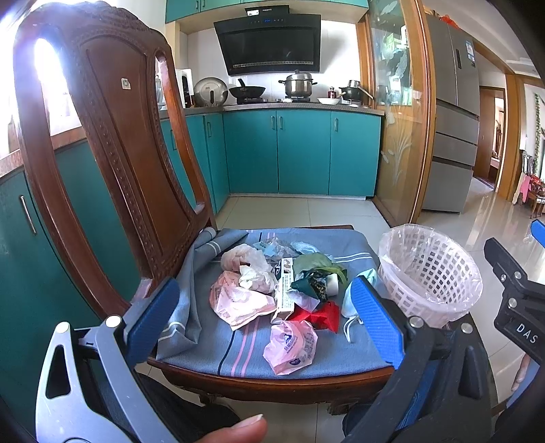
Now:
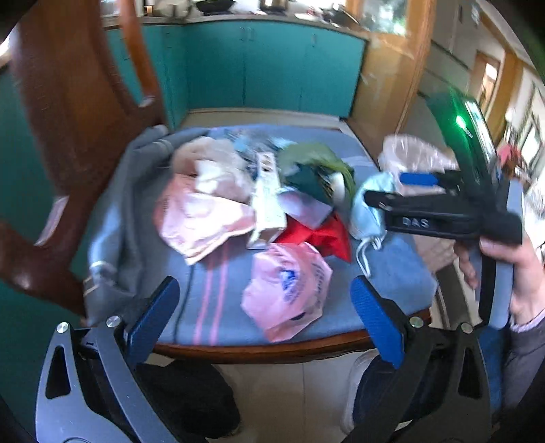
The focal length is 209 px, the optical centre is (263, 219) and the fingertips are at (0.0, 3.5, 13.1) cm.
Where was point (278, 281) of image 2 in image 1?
[283, 341]
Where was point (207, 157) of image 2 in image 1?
[246, 262]
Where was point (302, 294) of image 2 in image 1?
[294, 347]
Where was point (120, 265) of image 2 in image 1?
[187, 326]
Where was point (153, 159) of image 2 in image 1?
[207, 257]
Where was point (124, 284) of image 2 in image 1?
[190, 336]
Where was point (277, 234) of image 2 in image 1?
[288, 315]
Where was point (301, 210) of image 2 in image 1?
[303, 301]
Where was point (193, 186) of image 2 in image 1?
[237, 282]
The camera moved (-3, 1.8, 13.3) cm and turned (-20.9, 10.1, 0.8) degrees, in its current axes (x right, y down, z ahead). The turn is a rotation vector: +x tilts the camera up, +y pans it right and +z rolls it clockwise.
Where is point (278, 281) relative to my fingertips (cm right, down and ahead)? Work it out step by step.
In image 1: (283, 341)
Lens distortion: too large to triangulate
Depth ≈ 14.8 cm
Right of the camera = (x - centre x) · depth / focal length = (278 - 263) · 14.8 / 209 = 1.1 cm
Down from the camera = (y - centre y) · depth / focal length = (281 - 219) · 14.8 / 209 = 4.4 cm
Offset = (right, down, depth) - fingertips = (1.1, 4.4, 14.8) - (0.0, 3.5, 13.1) = (1.1, 0.9, 1.7) cm
Would the fingertips close on that exact spot? maybe
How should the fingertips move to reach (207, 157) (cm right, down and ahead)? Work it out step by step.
In image 1: (246, 262)
Lens distortion: too large to triangulate
Depth ≈ 25.5 cm
Right of the camera ≈ -7.2 cm
Down from the camera ≈ -7.9 cm
Offset = (right, down, depth) - fingertips = (-7.2, -7.9, 25.5) - (0.0, 3.5, 13.1) = (-7.2, -11.4, 12.4) cm
Would the fingertips close on that exact spot? no
